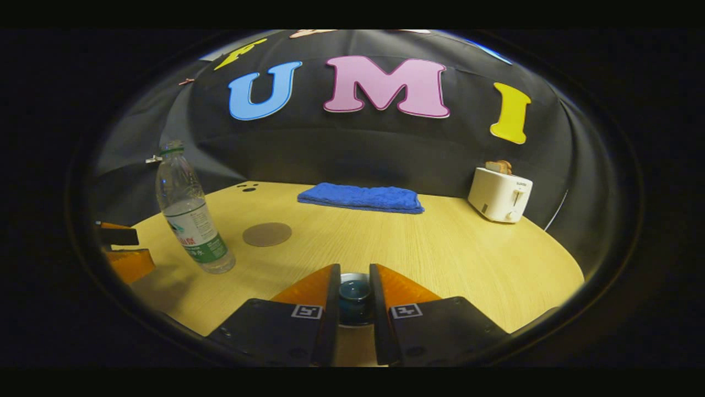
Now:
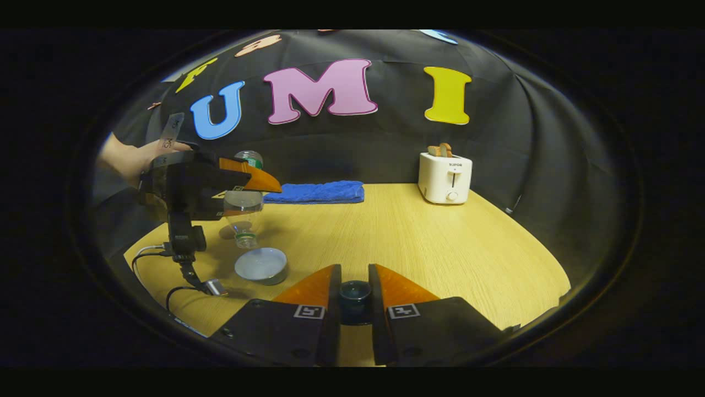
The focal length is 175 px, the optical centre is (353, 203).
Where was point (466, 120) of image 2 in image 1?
[523, 140]
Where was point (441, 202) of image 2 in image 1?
[499, 220]
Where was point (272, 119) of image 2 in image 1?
[329, 105]
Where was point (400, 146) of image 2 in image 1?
[461, 158]
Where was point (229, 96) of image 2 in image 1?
[280, 75]
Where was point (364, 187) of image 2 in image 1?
[418, 197]
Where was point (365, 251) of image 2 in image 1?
[454, 270]
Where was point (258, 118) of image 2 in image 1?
[311, 102]
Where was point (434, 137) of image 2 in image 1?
[492, 153]
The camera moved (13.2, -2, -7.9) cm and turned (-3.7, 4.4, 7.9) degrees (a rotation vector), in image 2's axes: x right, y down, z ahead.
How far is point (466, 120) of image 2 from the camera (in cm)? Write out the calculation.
Match in image 1: (523, 140)
Lens distortion: too large to triangulate
Depth ≈ 48.4 cm
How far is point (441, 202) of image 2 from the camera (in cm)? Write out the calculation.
Match in image 1: (499, 220)
Lens distortion: too large to triangulate
Depth ≈ 49.8 cm
